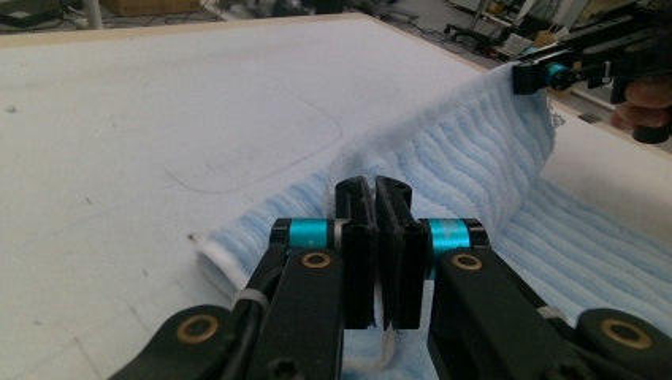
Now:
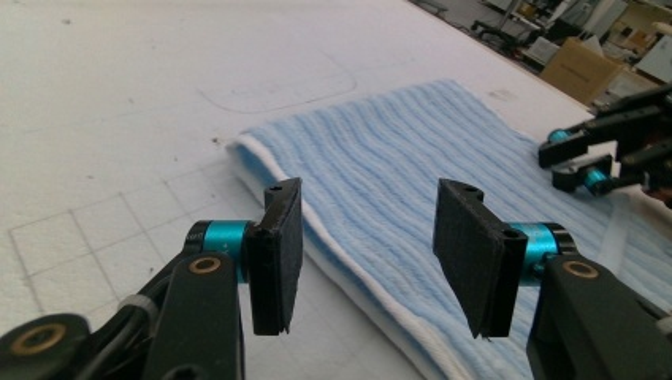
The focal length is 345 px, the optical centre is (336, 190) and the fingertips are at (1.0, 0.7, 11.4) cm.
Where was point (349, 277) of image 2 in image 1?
out of view
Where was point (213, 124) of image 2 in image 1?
[187, 214]
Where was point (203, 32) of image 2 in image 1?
[169, 96]
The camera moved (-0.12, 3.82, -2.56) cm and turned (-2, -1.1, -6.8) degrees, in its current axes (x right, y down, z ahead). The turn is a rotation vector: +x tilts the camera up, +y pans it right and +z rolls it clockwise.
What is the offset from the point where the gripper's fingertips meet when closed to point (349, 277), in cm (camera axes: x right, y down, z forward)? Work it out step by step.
Match in image 1: out of view, so can't triangulate
Depth by eye: about 15.8 cm
Right of the camera = (x - centre x) * depth / focal length = (349 - 336) * 15.8 / 345 = 0.6 cm
Down from the camera = (y - centre y) * depth / focal length = (277 - 190) * 15.8 / 345 = 4.0 cm
From the fingertips = (right, down, depth) - fingertips = (0.6, 4.0, 15.8) - (1.0, 0.7, 11.4) = (-0.4, 3.3, 4.4) cm
Between the fingers? no
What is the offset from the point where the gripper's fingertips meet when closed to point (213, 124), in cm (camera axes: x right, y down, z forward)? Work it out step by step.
Match in image 1: (187, 214)
Lens distortion: small
Without the rotation = (187, 214) rotated by (2, 1.1, 6.8) degrees = (194, 185)
Shift in y = 185 - 124 = 61 px
Pixels from centre = 185 - 190 = -5 px
Depth = (focal length * move down - pixels from centre * move ahead) / shift = (345 * 3.82 - (-5) * (-2.56)) / 61 = (1317.9 - 12.8) / 61 = 1305.1 / 61 = 21.4 cm
Right of the camera = (x - centre x) * depth / focal length = (213 - 336) * 21.4 / 345 = -7.6 cm
Down from the camera = (y - centre y) * depth / focal length = (124 - 190) * 21.4 / 345 = -4.1 cm
From the fingertips = (right, down, depth) - fingertips = (-7.6, -4.1, 21.4) - (1.0, 0.7, 11.4) = (-8.6, -4.8, 10.0) cm
Between the fingers? no
